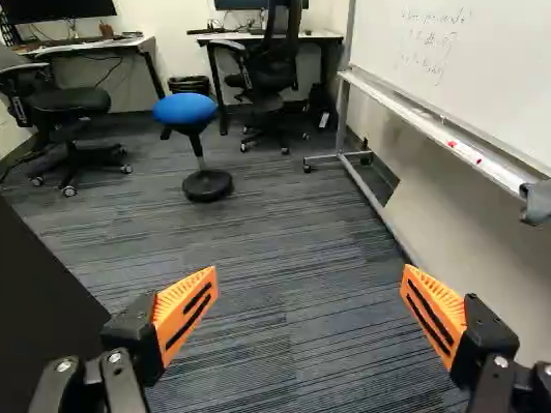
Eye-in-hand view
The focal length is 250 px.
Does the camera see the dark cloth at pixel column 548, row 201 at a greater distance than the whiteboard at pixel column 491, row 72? No
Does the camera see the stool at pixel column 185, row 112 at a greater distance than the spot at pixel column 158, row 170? No
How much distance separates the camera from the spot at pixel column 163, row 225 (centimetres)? Close to 153.5 centimetres.
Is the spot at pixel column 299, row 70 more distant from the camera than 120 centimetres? Yes
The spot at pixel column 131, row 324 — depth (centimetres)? It's about 12.2 centimetres away.
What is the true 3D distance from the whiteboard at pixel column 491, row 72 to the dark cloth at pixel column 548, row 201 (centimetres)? 39.0 centimetres or so.
